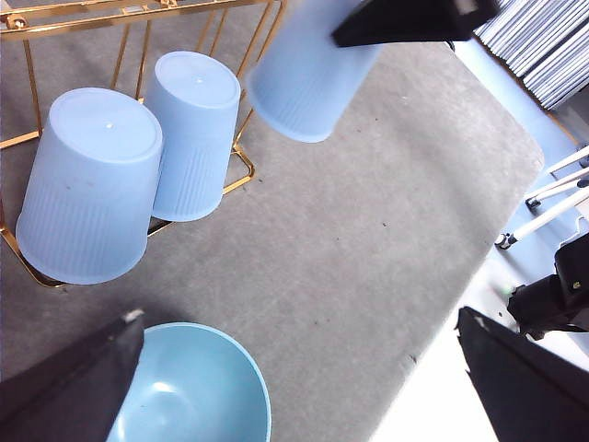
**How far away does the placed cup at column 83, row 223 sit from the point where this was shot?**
Approx. 9.5 inches.

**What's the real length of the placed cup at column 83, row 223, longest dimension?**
Approx. 4.9 inches.

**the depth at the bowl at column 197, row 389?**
Approx. 12.2 inches.

